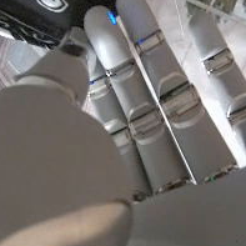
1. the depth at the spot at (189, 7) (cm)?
40 cm from the camera.
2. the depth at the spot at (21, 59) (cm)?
66 cm from the camera.
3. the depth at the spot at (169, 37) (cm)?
42 cm from the camera.
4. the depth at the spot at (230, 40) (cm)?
37 cm from the camera.
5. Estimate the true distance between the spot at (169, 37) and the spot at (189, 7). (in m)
roughly 0.05 m
